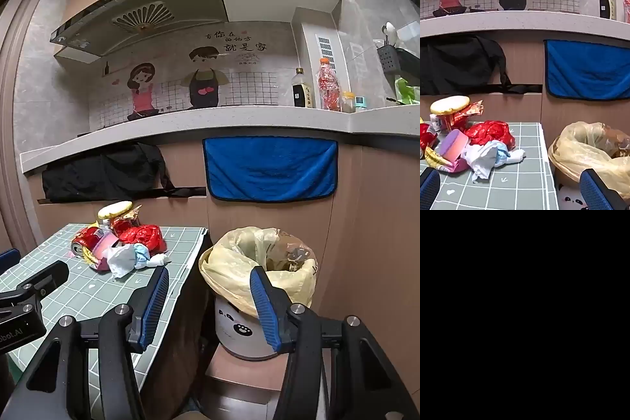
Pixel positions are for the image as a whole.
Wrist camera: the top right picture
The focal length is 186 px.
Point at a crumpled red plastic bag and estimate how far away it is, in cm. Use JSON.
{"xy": [491, 133], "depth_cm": 42.1}
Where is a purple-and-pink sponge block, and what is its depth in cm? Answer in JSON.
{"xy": [453, 146], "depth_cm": 35.4}
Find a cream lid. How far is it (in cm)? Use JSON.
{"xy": [449, 106], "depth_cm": 45.3}
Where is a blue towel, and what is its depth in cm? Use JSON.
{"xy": [595, 70], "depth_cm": 49.9}
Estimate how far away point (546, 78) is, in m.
0.518
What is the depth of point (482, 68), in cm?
51.6
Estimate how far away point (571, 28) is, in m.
0.447
